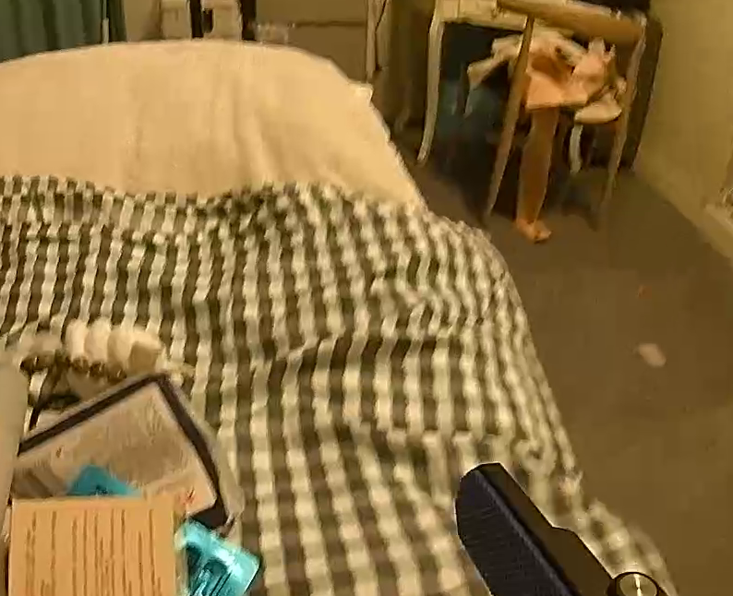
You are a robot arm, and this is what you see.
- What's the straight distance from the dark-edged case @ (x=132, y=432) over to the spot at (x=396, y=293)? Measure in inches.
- about 8.2 inches
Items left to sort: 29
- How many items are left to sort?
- There are 29 items left to sort.
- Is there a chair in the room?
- Yes, there is a chair in front of the desk.
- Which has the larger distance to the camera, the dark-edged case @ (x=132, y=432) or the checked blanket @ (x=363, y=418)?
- the checked blanket
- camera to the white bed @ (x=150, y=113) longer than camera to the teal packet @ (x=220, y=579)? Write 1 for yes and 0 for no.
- 1
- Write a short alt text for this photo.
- A bedroom with a checked cover on the bed, assorted items lying on top, and a wooden chair with clothes on it beyond.
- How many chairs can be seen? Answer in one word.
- One
